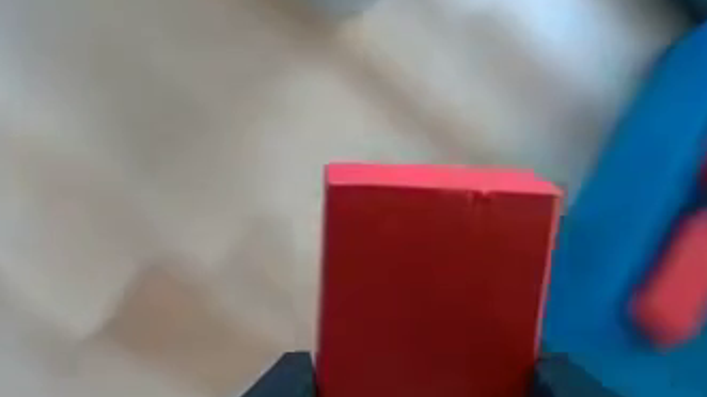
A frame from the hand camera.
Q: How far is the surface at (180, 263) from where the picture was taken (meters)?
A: About 0.246 meters
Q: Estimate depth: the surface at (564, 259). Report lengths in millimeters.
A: About 280 millimeters
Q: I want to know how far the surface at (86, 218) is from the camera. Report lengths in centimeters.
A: About 23.6 centimeters
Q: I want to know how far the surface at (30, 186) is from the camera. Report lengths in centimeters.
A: About 23.0 centimeters
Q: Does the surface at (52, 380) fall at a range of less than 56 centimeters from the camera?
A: Yes
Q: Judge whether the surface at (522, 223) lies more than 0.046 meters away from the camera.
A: Yes
